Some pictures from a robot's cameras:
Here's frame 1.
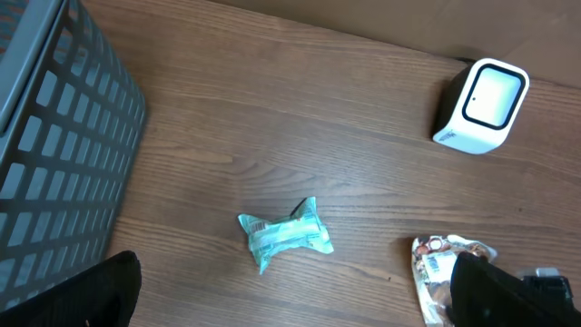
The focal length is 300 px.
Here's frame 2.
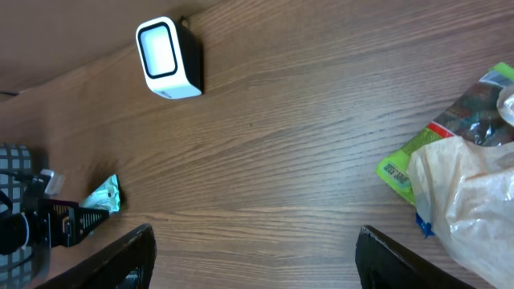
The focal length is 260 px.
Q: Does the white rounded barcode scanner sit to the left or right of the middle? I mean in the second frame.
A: Left.
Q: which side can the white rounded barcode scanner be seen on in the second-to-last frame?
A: Right.
